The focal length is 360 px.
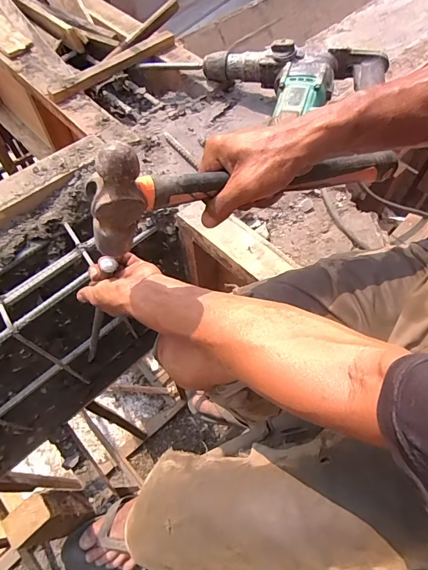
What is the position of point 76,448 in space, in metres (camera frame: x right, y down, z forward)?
(-0.302, 0.360, 0.796)

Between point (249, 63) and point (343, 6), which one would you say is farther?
point (343, 6)

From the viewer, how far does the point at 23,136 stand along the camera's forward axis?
48.66 inches

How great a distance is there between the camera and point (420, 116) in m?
0.331

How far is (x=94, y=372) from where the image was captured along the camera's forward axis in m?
0.836

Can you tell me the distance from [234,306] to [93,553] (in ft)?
2.031

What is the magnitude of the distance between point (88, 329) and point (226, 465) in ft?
1.669

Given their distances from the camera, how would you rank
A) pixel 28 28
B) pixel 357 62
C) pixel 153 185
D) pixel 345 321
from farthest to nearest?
pixel 28 28, pixel 357 62, pixel 345 321, pixel 153 185

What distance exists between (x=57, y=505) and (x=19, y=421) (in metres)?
0.212

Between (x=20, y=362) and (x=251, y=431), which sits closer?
(x=251, y=431)

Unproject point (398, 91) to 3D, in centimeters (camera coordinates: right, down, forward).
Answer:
(16.6, -17.4, 32.7)

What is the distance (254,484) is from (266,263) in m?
0.308

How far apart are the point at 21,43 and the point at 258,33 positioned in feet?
2.215

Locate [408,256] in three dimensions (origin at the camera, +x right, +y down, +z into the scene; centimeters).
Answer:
(23.1, -3.4, 43.1)

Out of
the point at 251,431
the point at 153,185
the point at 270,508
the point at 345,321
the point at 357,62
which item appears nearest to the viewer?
the point at 153,185

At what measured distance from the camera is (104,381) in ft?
2.828

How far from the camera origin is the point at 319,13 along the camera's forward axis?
1.243m

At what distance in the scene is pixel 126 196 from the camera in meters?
0.297

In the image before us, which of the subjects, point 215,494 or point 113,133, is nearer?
point 215,494

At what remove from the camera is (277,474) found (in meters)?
0.372

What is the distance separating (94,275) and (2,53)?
72.8 centimetres

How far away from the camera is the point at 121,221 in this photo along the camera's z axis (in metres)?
0.321

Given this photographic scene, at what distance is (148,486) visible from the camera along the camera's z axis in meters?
0.402
